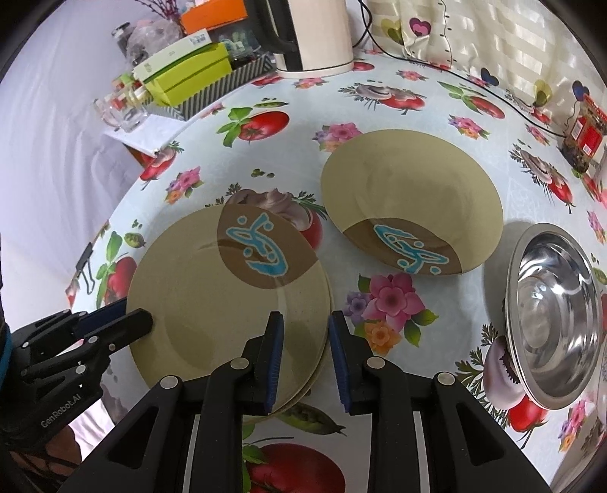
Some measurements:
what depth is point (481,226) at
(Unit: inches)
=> ~5.2 in
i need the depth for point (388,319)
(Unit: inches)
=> ~5.3 in
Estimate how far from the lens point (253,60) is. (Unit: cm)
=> ~35.1 cm
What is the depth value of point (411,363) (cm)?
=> ~12.0 cm
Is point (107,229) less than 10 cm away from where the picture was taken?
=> nope
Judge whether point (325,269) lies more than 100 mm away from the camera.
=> yep
